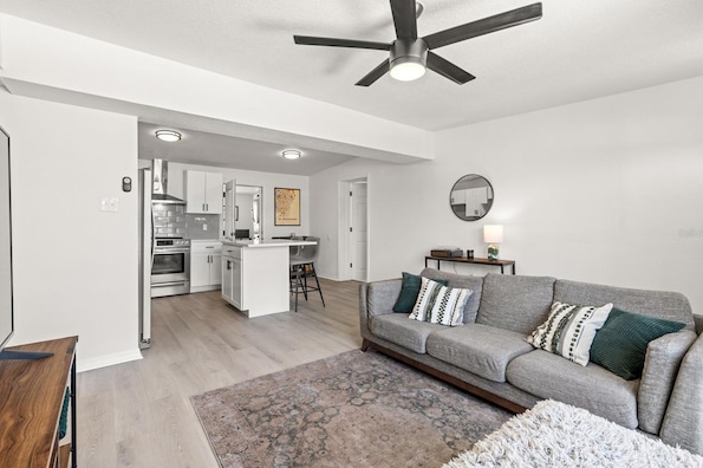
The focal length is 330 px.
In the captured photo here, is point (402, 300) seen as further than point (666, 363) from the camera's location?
Yes

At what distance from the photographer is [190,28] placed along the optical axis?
7.27ft

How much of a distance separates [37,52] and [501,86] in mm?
3734

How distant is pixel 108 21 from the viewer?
2.13 meters

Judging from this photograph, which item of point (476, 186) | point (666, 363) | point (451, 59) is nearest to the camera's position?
point (666, 363)

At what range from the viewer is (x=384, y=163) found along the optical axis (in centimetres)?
590

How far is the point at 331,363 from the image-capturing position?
284cm

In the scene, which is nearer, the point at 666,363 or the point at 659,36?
the point at 666,363

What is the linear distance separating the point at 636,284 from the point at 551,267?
2.46ft

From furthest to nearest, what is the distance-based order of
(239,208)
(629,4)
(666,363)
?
(239,208)
(629,4)
(666,363)

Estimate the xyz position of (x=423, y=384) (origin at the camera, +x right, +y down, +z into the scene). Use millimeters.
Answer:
(535, 1128, 2487)

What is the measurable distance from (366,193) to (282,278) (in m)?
2.83

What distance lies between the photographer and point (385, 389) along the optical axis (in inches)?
94.7

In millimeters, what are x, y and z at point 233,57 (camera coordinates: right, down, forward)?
(-948, -1411, 2602)

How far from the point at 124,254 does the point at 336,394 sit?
2141 mm

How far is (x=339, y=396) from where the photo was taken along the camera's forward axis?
230cm

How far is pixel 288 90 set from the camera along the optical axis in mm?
3271

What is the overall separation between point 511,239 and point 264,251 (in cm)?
316

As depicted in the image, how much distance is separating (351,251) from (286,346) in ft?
13.1

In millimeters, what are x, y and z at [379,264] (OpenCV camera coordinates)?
(502, 543, 5956)

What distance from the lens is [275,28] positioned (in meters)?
2.23

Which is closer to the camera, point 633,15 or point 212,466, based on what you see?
point 212,466

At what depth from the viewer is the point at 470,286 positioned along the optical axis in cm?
293
